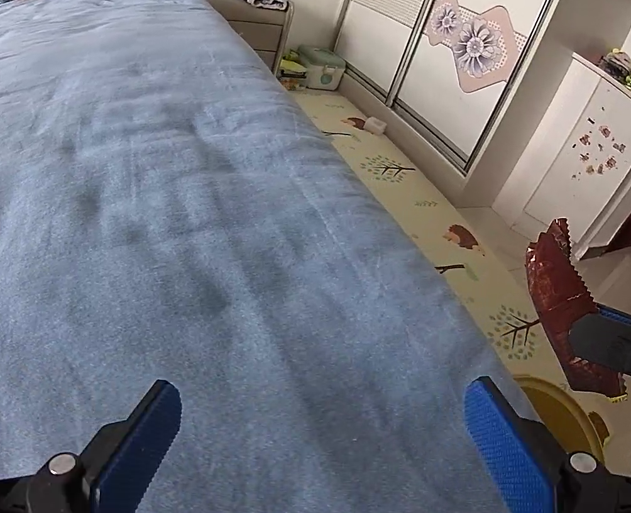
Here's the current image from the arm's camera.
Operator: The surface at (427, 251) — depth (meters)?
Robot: 1.114 meters.
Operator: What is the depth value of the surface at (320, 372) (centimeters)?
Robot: It's roughly 16.5 centimeters from the lens.
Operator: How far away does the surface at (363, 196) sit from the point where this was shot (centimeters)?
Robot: That's 29.2 centimeters.
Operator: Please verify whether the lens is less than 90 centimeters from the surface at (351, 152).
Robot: No
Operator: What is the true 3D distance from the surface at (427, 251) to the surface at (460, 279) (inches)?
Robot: My estimate is 5.1 inches.
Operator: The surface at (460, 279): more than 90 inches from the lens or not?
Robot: No
